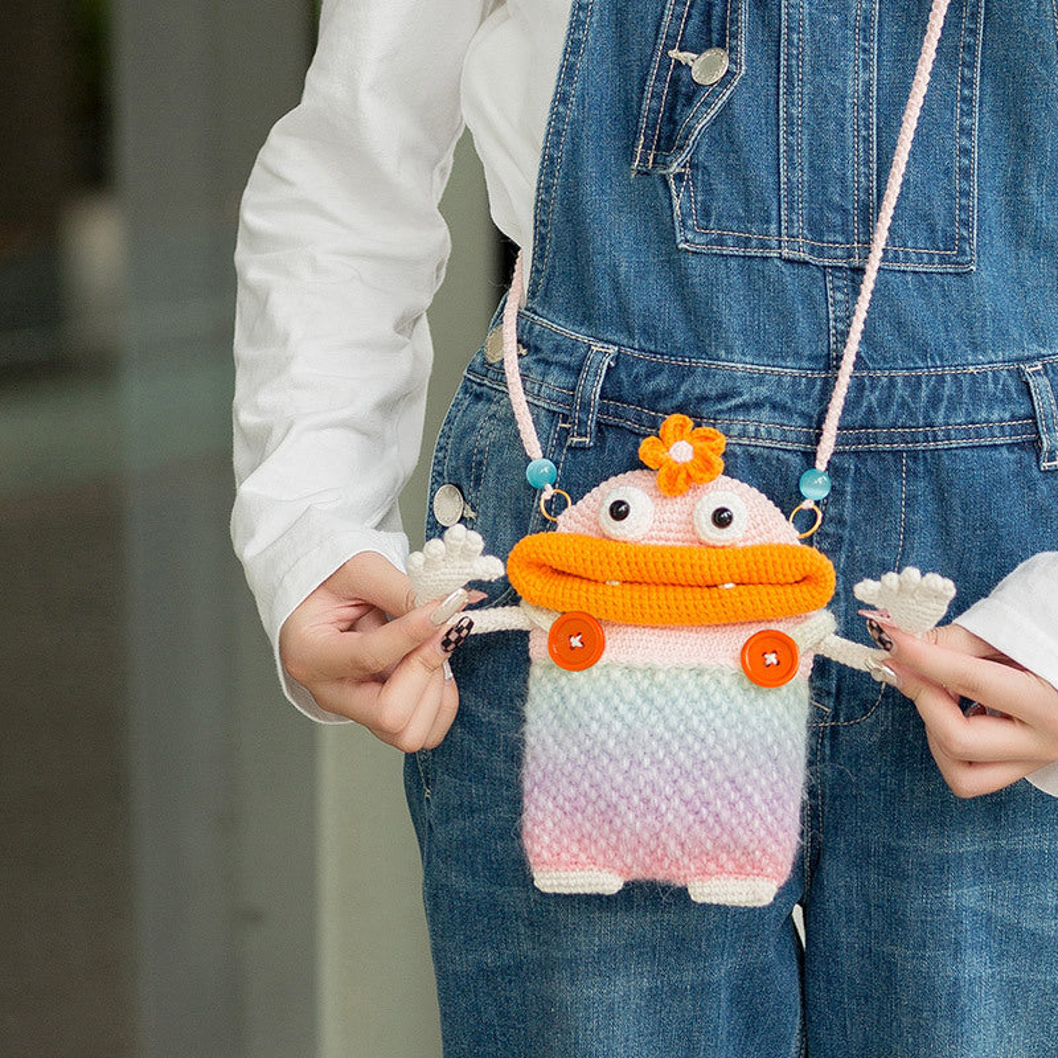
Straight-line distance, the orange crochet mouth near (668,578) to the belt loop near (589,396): 10.7 centimeters.
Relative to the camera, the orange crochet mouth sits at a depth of 86.4 centimeters.
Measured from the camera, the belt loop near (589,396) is 92.5 centimeters away.
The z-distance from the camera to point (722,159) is 91.1 centimeters.
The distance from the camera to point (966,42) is 89.7 centimeters.
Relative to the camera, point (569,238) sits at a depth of 94.8 centimeters.
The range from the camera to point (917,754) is 89.5 centimeters.
